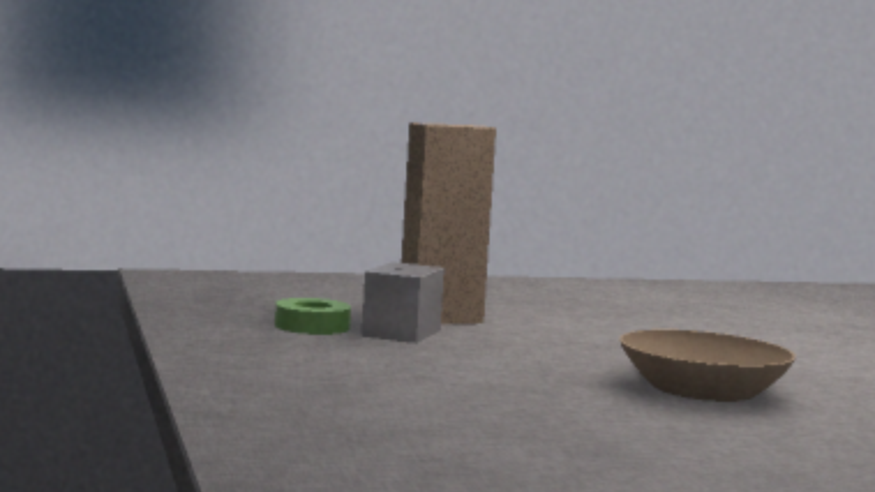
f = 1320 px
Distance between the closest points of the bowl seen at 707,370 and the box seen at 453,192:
19 centimetres
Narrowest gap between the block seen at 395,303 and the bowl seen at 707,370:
17 centimetres
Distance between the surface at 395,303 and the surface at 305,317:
7 centimetres
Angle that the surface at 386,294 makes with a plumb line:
0°
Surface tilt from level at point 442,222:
90°
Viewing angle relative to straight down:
83°
